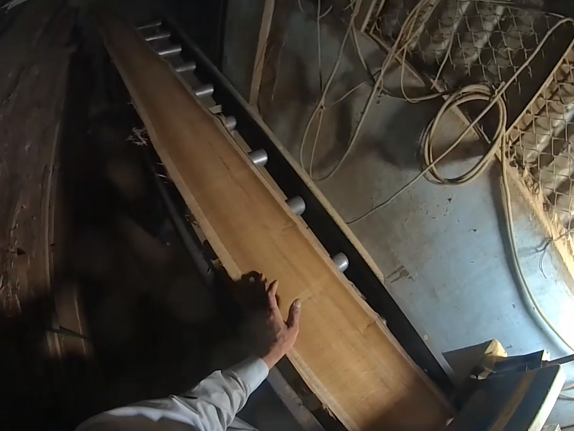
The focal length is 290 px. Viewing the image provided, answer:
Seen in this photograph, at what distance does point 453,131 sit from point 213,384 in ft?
3.36

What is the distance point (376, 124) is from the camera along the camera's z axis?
1188 millimetres

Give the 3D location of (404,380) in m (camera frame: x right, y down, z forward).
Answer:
(0.284, 0.399, 0.582)

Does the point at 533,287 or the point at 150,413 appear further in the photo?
the point at 533,287

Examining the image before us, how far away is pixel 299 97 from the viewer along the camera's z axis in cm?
154.8

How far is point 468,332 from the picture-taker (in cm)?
106.8

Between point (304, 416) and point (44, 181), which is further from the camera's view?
point (44, 181)

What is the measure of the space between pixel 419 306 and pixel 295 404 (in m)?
1.02

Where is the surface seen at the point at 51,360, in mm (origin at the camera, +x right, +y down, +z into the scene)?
(-791, 490, 643)

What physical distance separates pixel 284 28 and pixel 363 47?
603 millimetres

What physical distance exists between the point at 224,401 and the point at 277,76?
1.71m

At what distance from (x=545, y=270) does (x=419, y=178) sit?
24.69 inches

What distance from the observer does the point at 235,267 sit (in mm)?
655

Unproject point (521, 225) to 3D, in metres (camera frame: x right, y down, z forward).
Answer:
(0.785, 0.037, 0.740)

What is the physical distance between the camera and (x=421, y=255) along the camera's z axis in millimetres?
1231

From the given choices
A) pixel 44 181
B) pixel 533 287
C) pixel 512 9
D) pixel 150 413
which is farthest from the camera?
pixel 44 181

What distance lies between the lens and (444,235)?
107.3 cm

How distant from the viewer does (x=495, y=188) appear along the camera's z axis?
80.2 cm

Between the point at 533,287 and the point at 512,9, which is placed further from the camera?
the point at 533,287

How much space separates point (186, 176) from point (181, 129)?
0.17 metres

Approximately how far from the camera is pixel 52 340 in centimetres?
68.4

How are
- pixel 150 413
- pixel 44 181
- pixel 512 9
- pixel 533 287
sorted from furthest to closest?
pixel 44 181 > pixel 533 287 > pixel 512 9 > pixel 150 413

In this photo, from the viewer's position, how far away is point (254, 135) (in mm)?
919
